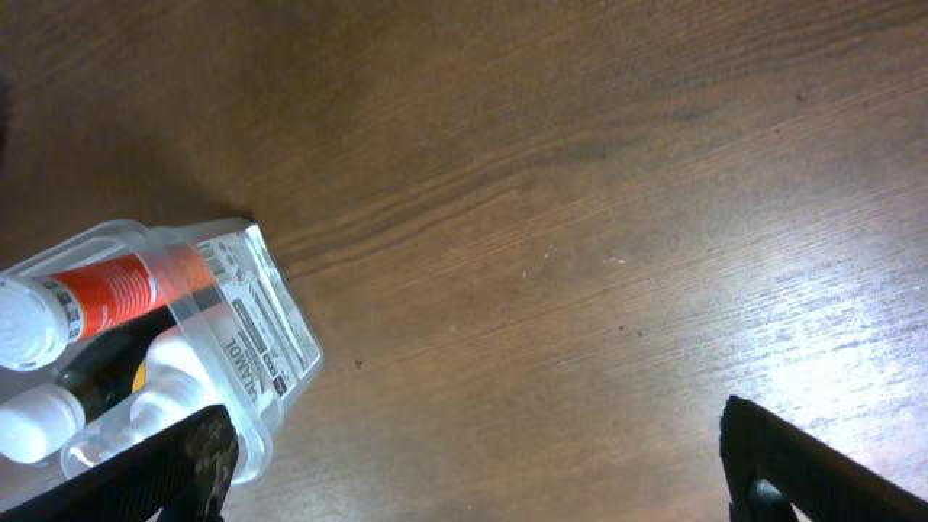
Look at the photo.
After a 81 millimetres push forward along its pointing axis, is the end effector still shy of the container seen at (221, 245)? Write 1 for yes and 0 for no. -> 1
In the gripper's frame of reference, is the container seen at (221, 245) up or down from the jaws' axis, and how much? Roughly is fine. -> 1 inch down
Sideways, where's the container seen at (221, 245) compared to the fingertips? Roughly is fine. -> 5 inches to the left
